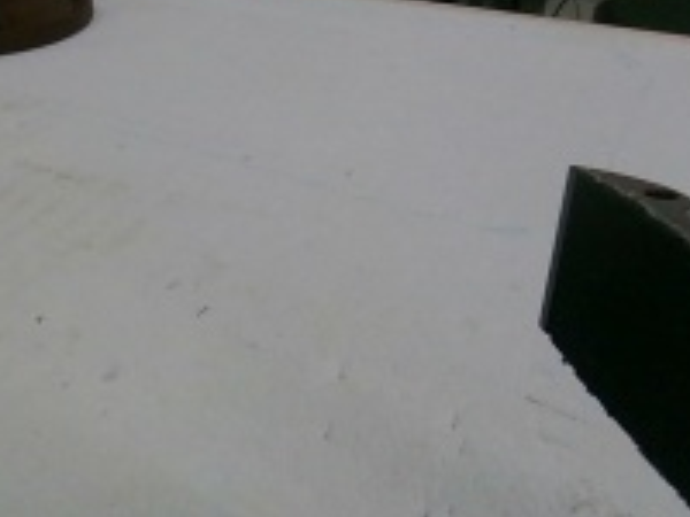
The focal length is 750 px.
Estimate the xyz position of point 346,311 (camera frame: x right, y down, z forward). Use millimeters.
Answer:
(0, 14, 204)

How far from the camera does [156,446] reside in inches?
6.33

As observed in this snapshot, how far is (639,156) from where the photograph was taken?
282mm

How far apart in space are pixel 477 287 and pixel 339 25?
0.22m

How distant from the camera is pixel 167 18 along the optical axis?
0.40 metres

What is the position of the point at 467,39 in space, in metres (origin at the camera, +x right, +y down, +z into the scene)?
(0.057, -0.106, 0.378)

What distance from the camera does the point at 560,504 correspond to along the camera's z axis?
6.23 inches

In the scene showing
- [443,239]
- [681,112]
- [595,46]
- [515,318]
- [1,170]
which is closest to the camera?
[515,318]

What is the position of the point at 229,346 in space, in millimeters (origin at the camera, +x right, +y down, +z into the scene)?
(-29, 22, 189)

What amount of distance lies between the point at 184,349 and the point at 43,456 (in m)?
0.04

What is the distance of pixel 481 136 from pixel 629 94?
0.07 m

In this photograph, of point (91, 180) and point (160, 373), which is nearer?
point (160, 373)

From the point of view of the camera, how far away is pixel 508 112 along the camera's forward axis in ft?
1.02

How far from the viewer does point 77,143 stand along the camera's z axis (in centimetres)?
27.7

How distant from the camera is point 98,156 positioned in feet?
0.88

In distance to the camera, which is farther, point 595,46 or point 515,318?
point 595,46

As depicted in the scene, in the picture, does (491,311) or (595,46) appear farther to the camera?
(595,46)

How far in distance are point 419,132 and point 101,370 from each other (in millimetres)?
162

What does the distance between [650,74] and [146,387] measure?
0.27 meters

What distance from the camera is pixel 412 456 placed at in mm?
165

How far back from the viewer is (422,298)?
0.21m

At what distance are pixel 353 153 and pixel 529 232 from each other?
71 millimetres

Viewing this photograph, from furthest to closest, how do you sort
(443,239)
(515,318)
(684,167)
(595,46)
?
(595,46) > (684,167) > (443,239) > (515,318)
